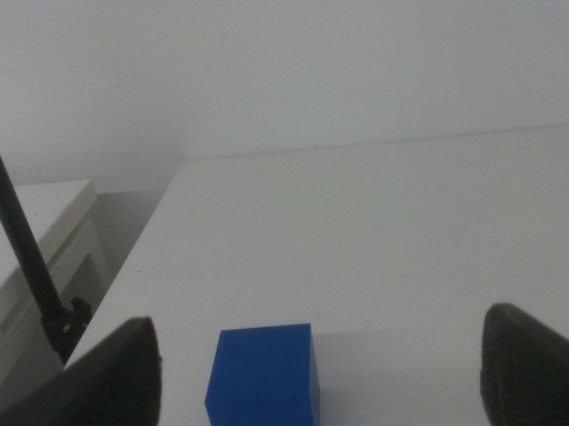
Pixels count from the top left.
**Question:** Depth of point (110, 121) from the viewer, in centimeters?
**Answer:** 64.2 centimeters

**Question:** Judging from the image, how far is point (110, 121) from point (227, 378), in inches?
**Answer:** 17.8 inches

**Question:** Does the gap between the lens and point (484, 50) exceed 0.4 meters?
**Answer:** Yes

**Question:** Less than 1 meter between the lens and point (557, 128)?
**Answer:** Yes

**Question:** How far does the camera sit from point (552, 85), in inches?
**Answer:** 22.4 inches

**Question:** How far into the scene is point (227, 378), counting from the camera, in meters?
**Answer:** 0.272 meters

